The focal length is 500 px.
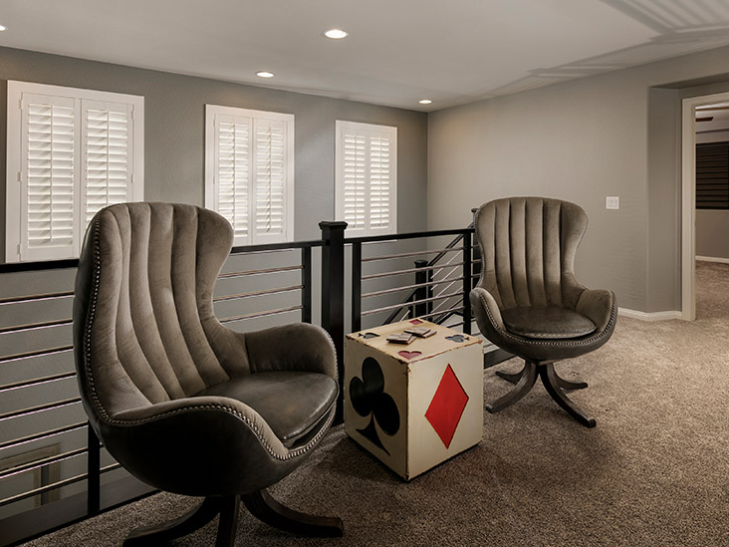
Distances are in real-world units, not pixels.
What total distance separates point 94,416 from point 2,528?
71cm

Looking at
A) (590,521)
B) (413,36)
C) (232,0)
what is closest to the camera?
(590,521)

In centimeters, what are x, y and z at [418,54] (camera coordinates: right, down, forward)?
(48, -191, 435)

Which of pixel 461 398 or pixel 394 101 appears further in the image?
pixel 394 101

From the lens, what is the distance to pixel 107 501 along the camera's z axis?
1.86 m

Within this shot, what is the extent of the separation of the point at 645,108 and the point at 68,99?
5.20 m

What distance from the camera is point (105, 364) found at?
1.48 metres

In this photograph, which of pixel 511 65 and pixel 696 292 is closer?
pixel 511 65

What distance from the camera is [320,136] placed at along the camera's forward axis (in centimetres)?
604

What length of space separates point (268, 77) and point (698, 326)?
15.8ft

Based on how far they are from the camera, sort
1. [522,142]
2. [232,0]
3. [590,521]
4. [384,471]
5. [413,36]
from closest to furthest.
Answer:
[590,521], [384,471], [232,0], [413,36], [522,142]

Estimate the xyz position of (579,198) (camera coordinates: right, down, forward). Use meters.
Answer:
(2.29, -0.79, 5.15)

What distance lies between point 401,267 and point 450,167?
1525 mm

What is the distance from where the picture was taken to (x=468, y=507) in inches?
70.7

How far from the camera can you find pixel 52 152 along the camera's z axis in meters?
4.46

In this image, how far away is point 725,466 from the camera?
200 centimetres

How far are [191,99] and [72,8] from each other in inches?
67.8

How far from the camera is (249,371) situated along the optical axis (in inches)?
74.1

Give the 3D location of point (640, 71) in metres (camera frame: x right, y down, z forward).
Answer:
(2.60, -1.90, 4.52)

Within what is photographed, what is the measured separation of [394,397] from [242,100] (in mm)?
4435

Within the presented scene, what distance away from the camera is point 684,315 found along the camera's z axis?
4612 millimetres

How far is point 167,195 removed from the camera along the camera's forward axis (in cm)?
503

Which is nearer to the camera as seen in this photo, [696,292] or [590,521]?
[590,521]
